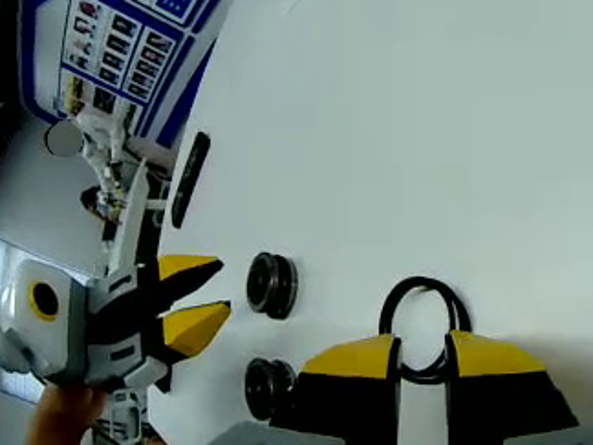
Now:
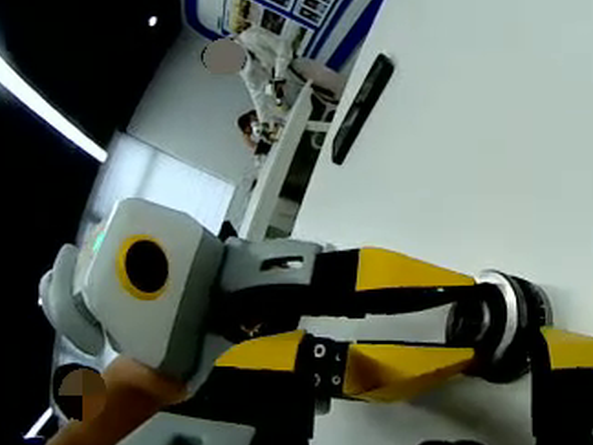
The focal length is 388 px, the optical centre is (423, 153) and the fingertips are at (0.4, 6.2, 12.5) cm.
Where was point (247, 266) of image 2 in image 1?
[101, 294]
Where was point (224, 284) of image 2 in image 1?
[90, 310]
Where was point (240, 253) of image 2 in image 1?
[95, 288]
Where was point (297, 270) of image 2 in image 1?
[129, 282]
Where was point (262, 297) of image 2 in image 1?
[115, 309]
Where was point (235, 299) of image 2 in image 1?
[99, 317]
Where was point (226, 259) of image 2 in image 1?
[87, 295]
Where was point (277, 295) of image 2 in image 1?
[123, 304]
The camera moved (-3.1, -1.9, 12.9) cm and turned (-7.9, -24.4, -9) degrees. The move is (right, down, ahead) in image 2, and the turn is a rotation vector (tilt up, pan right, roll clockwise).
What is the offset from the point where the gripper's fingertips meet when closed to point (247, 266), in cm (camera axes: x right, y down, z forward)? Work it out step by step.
Match in image 1: (101, 294)
Lens distortion: too large to triangulate
Depth by eye ≈ 16.6 cm
Right of the camera ≈ -8.4 cm
Down from the camera ≈ 5.4 cm
Offset = (right, down, depth) - fingertips = (-8.4, 5.4, 16.6) - (0.4, 6.2, 12.5) = (-8.8, -0.8, 4.1) cm
Is that point where the fingertips would close? no
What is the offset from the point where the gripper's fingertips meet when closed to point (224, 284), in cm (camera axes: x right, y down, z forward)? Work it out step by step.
Match in image 1: (90, 310)
Lens distortion: too large to triangulate
Depth by eye ≈ 16.0 cm
Right of the camera ≈ -9.5 cm
Down from the camera ≈ 6.3 cm
Offset = (right, down, depth) - fingertips = (-9.5, 6.3, 16.0) - (0.4, 6.2, 12.5) = (-9.9, 0.1, 3.5) cm
Is that point where the fingertips would close? no
